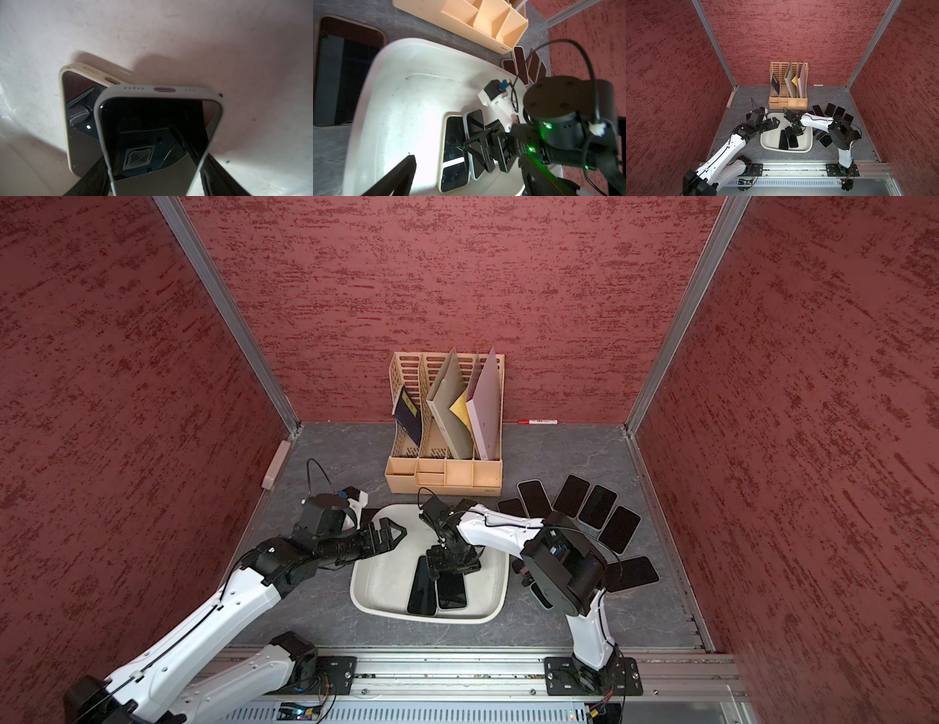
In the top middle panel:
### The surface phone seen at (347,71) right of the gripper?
nope

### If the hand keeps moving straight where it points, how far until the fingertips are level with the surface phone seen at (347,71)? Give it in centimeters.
10.1 centimetres

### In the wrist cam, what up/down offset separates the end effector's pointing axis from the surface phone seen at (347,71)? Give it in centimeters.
up 4.6 centimetres

